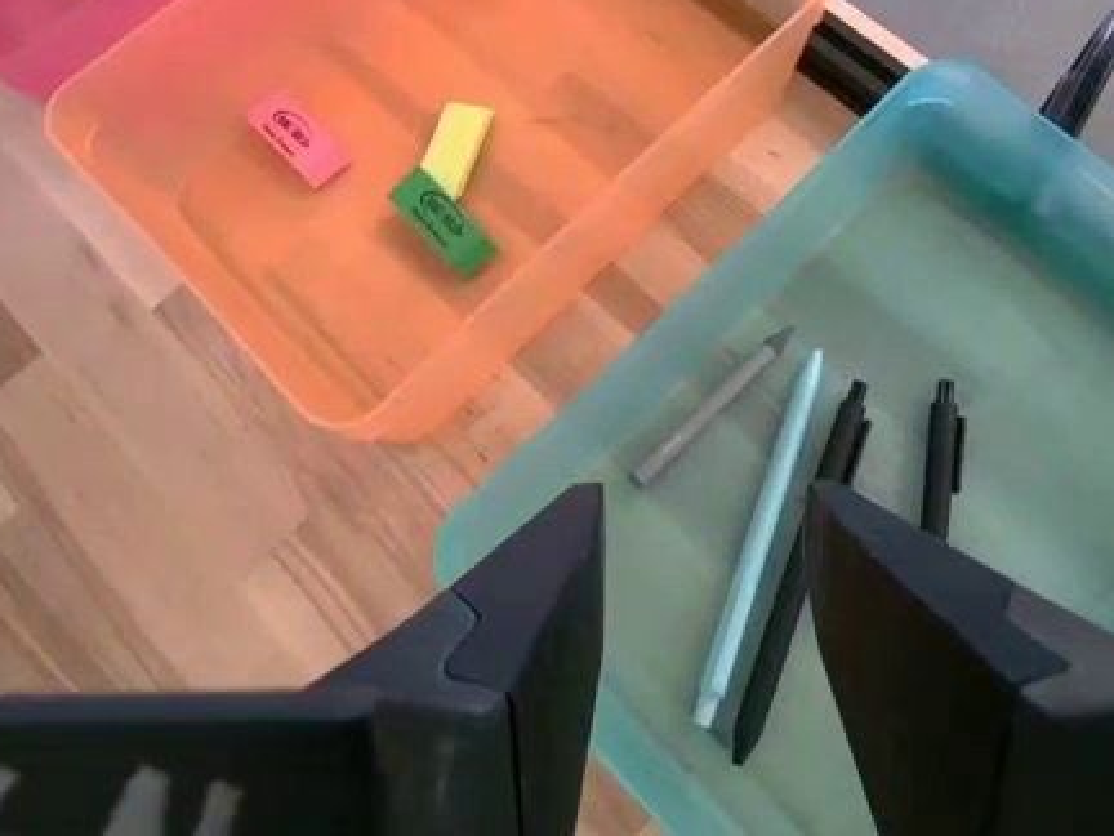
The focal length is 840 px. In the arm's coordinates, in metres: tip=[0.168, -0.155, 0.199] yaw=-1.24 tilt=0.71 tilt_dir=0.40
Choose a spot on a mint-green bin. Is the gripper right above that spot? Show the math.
Mint-green bin: pixel (965, 256)
Spot straight below the gripper: (702, 618)
Offset right in the image ≈ 0.113 m
Offset up in the image ≈ 0.143 m
Image right, in the arm's axes = (cos(yaw), sin(yaw)) = (cos(-1.24), sin(-1.24)) = (0.325, -0.946)
Image up, in the arm's axes = (-sin(yaw), cos(yaw)) = (0.946, 0.325)
Move = offset right * image right + offset up * image up = 0.113 * (0.325, -0.946) + 0.143 * (0.946, 0.325) = (0.172, -0.060) m
New position = tip + move = (0.168, -0.155) + (0.172, -0.060) = (0.340, -0.215) m
Length of the move = sqrt(0.172^2 + (-0.060)^2) = 0.182 m
Lined up (within 0.02 m)? 0.182 >= 0.02, so no
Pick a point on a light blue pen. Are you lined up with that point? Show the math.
Light blue pen: pixel (759, 566)
Spot straight below the gripper: (702, 618)
Offset right in the image ≈ 0.021 m
Offset up in the image ≈ 0.018 m
Image right, in the arm's axes = (cos(yaw), sin(yaw)) = (cos(-1.24), sin(-1.24)) = (0.325, -0.946)
Image up, in the arm's axes = (-sin(yaw), cos(yaw)) = (0.946, 0.325)
Move = offset right * image right + offset up * image up = 0.021 * (0.325, -0.946) + 0.018 * (0.946, 0.325) = (0.024, -0.014) m
New position = tip + move = (0.168, -0.155) + (0.024, -0.014) = (0.192, -0.169) m
Length of the move = sqrt(0.024^2 + (-0.014)^2) = 0.028 m
Lined up (within 0.02 m)? 0.028 >= 0.02, so no
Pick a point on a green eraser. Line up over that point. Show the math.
Green eraser: pixel (431, 212)
Spot straight below the gripper: (702, 618)
Offset right in the image ≈ -0.109 m
Offset up in the image ≈ 0.161 m
Image right, in the arm's axes = (cos(yaw), sin(yaw)) = (cos(-1.24), sin(-1.24)) = (0.325, -0.946)
Image up, in the arm's axes = (-sin(yaw), cos(yaw)) = (0.946, 0.325)
Move = offset right * image right + offset up * image up = -0.109 * (0.325, -0.946) + 0.161 * (0.946, 0.325) = (0.117, 0.155) m
New position = tip + move = (0.168, -0.155) + (0.117, 0.155) = (0.285, 0.000) m
Length of the move = sqrt(0.117^2 + 0.155^2) = 0.194 m
Lined up already (within 0.02 m)? 0.194 >= 0.02, so no
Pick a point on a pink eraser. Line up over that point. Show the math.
Pink eraser: pixel (277, 117)
Spot straight below the gripper: (702, 618)
Offset right in the image ≈ -0.184 m
Offset up in the image ≈ 0.214 m
Image right, in the arm's axes = (cos(yaw), sin(yaw)) = (cos(-1.24), sin(-1.24)) = (0.325, -0.946)
Image up, in the arm's axes = (-sin(yaw), cos(yaw)) = (0.946, 0.325)
Move = offset right * image right + offset up * image up = -0.184 * (0.325, -0.946) + 0.214 * (0.946, 0.325) = (0.143, 0.244) m
New position = tip + move = (0.168, -0.155) + (0.143, 0.244) = (0.311, 0.089) m
Length of the move = sqrt(0.143^2 + 0.244^2) = 0.283 m
Lined up already (within 0.02 m)? 0.283 >= 0.02, so no
